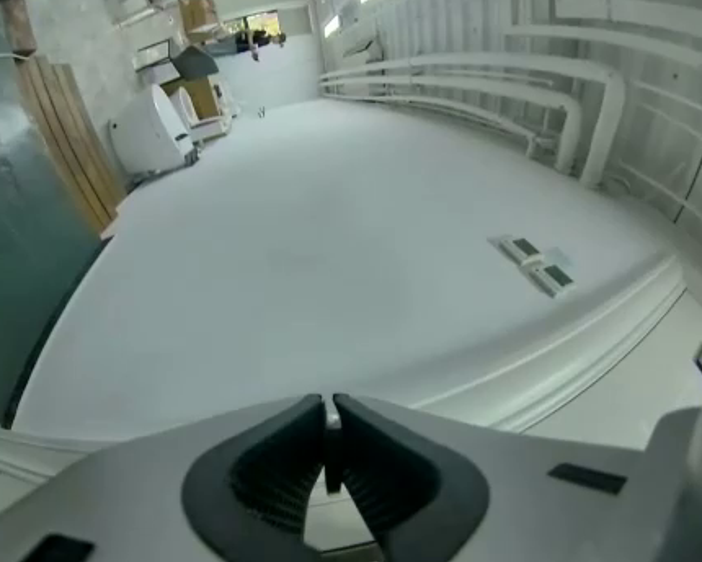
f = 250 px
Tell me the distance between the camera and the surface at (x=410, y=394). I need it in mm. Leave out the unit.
330
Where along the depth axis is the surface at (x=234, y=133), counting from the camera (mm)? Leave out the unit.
2422
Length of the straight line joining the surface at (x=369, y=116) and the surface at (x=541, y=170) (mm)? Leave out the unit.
1709
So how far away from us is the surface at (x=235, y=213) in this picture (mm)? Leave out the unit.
837
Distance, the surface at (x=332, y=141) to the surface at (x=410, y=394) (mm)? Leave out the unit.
1594
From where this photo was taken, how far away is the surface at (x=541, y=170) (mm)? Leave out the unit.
975
